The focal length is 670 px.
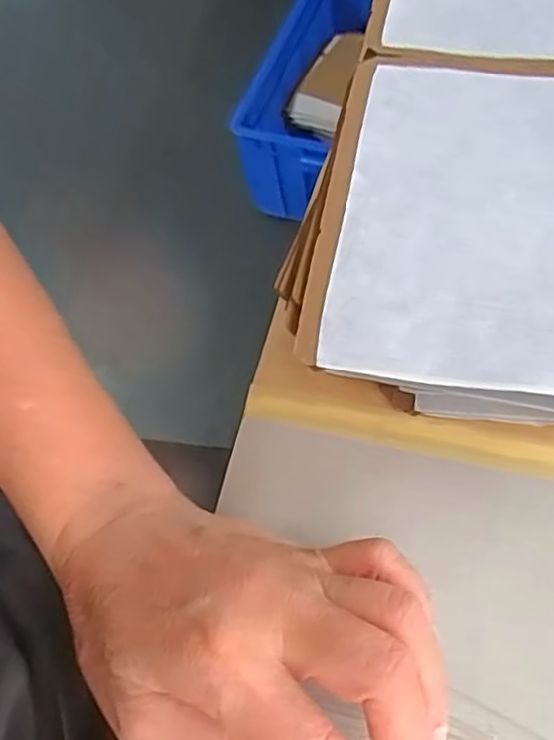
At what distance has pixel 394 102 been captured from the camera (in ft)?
1.026

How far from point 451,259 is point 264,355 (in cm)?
9.6

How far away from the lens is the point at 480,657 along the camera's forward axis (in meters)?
0.236

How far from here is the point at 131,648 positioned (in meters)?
0.203

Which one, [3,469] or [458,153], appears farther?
[458,153]

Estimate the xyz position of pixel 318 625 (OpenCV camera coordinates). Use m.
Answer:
(0.013, 0.077, 0.196)

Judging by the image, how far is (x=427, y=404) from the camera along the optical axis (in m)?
0.291

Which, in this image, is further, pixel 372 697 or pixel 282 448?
pixel 282 448

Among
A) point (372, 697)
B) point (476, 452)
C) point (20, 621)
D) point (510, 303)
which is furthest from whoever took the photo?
point (20, 621)

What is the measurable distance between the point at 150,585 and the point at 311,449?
98 mm

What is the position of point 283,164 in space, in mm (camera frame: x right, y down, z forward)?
(18, -352, 1232)

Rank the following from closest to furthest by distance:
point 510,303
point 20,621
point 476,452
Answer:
point 510,303, point 476,452, point 20,621

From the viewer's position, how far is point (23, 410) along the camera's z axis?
0.853 ft

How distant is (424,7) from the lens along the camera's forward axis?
36.4 cm

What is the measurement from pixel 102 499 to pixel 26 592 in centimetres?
10.7

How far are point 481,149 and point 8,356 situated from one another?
0.208 metres

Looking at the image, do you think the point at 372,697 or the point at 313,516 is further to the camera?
the point at 313,516

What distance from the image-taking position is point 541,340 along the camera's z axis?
24.0 centimetres

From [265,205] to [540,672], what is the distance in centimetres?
121.4

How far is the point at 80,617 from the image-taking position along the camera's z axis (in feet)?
0.747

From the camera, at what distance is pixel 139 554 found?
0.229 meters

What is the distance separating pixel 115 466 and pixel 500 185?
0.624 feet

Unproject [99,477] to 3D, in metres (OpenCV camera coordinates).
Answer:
(-0.064, 0.041, 0.255)
